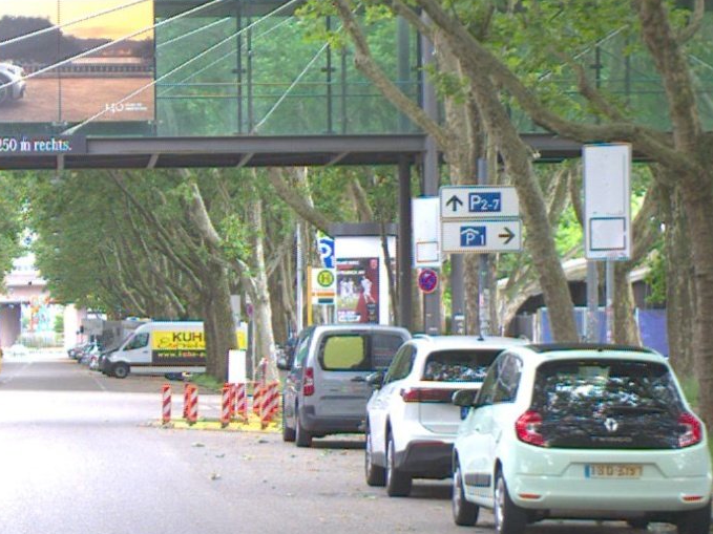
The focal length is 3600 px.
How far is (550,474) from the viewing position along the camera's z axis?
2772 cm

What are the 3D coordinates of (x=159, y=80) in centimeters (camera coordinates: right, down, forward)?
(-354, -333, 6460)

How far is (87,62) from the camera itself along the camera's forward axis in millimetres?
64506

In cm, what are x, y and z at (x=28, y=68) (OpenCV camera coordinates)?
(-587, -354, 6437)

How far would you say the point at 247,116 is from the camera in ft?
212

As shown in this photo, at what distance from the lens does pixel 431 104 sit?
5807cm

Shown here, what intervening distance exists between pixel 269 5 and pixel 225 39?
4.35 meters

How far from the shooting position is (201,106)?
6448cm

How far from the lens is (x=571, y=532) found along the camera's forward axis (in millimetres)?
29579

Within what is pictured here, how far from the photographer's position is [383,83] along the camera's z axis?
64798 mm

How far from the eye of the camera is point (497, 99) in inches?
1922

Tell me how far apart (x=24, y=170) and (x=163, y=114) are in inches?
205

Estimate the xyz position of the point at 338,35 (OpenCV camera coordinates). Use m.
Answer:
(-0.29, -3.83, 59.99)

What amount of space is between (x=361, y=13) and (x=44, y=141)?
6971 millimetres

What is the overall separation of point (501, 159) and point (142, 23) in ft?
31.4

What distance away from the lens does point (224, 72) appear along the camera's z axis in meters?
64.7
